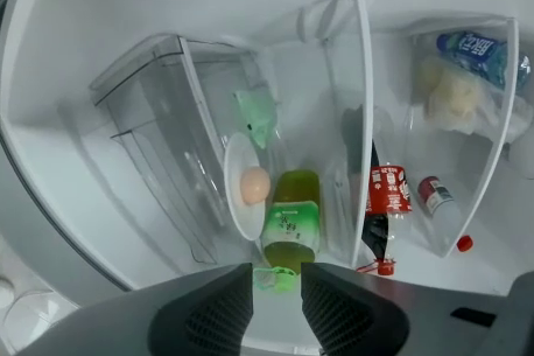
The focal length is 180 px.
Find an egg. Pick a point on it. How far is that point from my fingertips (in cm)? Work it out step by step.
Where the fingertips would meet: at (292, 261), depth ≈ 11.0 cm
Egg: at (253, 187), depth ≈ 23.1 cm
Forward = object depth − fingertip depth = 23.1 − 11.0 = 12.1 cm
Right of the fingertips ≈ -4.4 cm
Down from the fingertips ≈ -4.5 cm
Straight-line distance = √(forward² + right² + down²) = √(12.1² + (-4.4)² + (-4.5)²) = 13.6 cm
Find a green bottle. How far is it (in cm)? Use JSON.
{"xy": [290, 220], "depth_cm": 32.0}
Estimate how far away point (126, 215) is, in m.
0.206
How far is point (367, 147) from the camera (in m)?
0.177
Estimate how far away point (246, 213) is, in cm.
23.9
